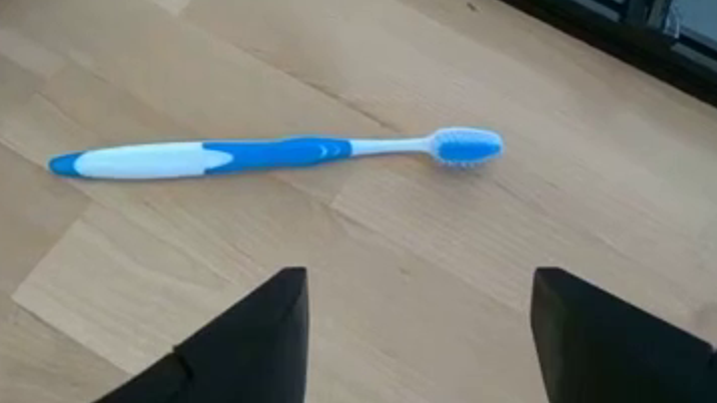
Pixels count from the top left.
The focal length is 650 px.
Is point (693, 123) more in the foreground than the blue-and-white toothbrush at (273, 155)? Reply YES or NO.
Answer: NO
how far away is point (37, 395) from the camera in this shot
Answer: roughly 22.1 centimetres
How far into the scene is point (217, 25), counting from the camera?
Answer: roughly 29.8 centimetres
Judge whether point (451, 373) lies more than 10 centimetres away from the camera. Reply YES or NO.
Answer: YES
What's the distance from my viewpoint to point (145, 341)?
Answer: roughly 23.3 centimetres
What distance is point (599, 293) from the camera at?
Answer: roughly 9.2 centimetres
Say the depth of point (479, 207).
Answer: roughly 27.1 centimetres
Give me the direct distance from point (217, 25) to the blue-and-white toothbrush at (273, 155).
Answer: roughly 7.8 centimetres
